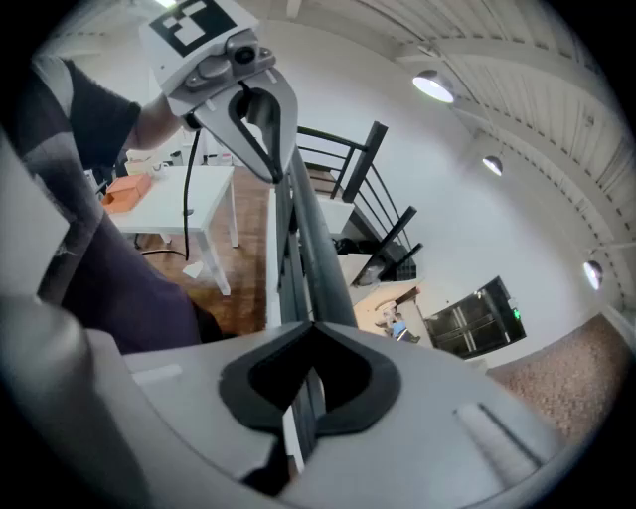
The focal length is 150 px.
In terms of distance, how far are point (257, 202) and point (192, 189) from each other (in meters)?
1.331

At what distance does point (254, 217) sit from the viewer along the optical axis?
180.3 centimetres

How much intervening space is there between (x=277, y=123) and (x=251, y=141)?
31 millimetres

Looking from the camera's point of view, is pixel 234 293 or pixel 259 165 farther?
pixel 234 293

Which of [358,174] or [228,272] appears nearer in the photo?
[228,272]

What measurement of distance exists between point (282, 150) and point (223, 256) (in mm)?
1526

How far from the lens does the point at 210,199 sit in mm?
695

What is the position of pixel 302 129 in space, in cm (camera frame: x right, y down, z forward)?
(-17.0, -138.2, 142.6)

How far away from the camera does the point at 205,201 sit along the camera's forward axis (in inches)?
26.75

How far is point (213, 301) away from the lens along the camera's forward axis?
1.073 meters

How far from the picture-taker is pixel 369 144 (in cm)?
170.8

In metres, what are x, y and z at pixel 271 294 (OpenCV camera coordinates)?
(-0.389, 0.366, 1.220)

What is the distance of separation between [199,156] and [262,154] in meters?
3.509

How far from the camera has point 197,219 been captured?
0.596m

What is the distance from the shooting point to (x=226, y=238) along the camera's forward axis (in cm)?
149.6

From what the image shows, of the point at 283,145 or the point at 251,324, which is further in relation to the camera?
the point at 251,324

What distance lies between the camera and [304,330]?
9.8 cm

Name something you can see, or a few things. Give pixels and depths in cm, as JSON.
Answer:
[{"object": "white bench", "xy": [198, 183], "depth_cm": 75.0}]
